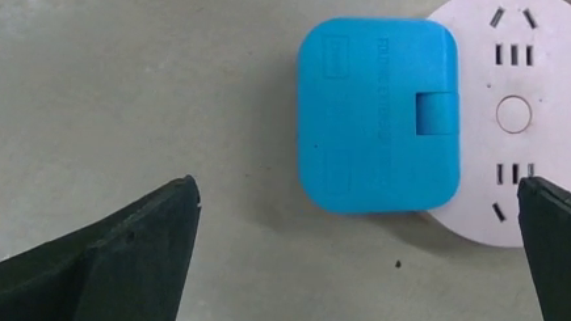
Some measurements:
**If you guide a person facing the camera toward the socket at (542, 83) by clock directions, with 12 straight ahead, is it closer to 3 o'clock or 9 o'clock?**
9 o'clock

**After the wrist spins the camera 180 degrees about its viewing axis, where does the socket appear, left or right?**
Left

